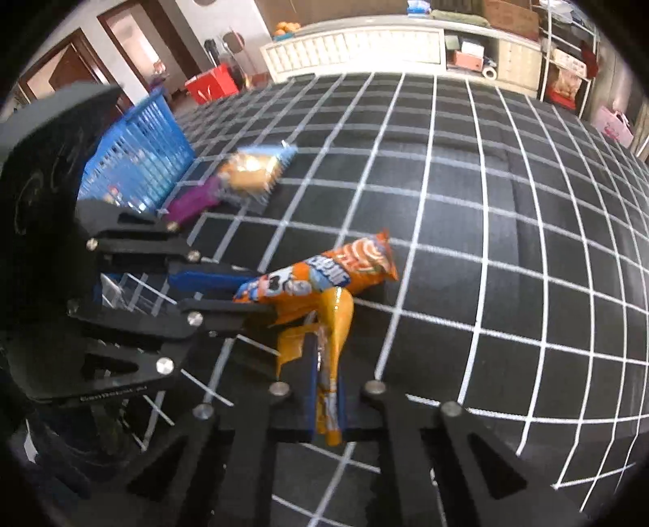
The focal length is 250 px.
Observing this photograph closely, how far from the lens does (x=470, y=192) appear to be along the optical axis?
0.161 m

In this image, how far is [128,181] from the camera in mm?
208

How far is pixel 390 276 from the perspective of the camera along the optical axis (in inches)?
4.78

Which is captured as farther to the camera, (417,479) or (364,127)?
(364,127)

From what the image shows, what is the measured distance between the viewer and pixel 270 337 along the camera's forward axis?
152 mm

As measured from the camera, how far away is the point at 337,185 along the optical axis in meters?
0.196

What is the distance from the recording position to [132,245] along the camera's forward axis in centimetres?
9.9

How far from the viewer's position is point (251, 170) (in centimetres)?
20.2

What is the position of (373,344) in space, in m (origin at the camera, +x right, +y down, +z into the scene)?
(0.027, 0.039, 0.135)

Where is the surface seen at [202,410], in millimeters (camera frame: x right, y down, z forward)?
(-39, 43, 63)

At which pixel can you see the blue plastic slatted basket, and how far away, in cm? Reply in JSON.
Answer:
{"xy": [140, 162], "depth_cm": 21.4}

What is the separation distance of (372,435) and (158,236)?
0.140 metres

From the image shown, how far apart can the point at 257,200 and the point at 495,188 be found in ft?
0.670

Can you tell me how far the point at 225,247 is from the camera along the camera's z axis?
198mm

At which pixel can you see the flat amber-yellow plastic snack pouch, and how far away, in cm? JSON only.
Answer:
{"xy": [335, 320], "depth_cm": 9.2}

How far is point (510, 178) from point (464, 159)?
0.046 metres

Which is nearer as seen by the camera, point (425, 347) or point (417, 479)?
point (417, 479)

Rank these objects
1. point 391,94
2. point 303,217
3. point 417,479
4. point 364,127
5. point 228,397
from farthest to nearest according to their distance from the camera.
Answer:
1. point 391,94
2. point 364,127
3. point 303,217
4. point 228,397
5. point 417,479

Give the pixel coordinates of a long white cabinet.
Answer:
(357,44)

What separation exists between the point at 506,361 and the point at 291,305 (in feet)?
0.417
